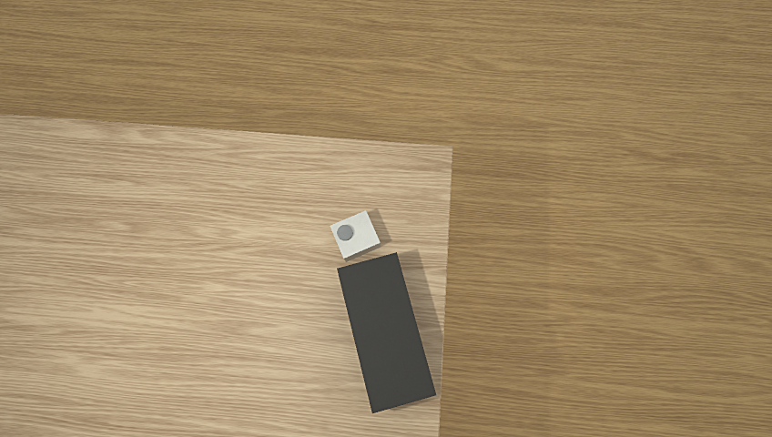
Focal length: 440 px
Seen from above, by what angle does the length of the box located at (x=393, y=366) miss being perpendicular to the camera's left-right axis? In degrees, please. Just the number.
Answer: 13
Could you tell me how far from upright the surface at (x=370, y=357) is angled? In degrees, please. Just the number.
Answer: 90
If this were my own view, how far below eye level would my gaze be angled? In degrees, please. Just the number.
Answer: 77
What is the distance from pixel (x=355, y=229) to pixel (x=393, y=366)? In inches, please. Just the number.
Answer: 9
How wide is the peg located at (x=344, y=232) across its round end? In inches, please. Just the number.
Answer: 1
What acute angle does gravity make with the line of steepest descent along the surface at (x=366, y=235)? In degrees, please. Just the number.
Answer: 90
